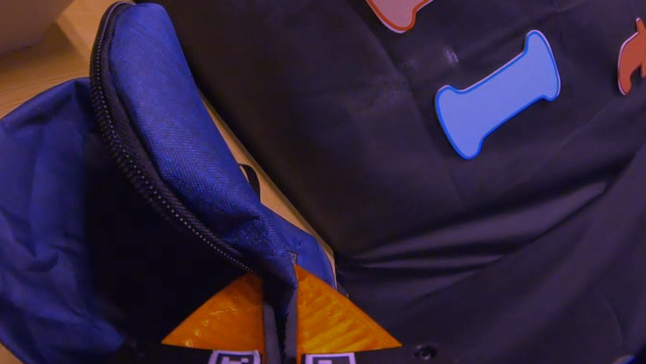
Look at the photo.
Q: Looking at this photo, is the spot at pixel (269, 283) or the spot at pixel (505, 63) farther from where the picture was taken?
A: the spot at pixel (505, 63)
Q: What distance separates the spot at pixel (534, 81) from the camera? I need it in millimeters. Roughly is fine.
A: approx. 456 mm
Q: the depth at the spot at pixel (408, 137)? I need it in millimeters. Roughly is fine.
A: approx. 509 mm
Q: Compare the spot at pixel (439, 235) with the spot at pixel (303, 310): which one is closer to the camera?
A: the spot at pixel (303, 310)
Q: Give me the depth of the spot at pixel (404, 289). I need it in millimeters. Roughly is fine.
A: approx. 736 mm
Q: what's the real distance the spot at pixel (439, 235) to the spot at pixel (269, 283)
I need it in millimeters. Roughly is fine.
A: approx. 594 mm
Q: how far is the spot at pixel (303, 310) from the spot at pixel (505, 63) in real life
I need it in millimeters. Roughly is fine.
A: approx. 547 mm
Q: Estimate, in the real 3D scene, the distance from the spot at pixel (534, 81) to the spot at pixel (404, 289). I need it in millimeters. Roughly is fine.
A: approx. 615 mm
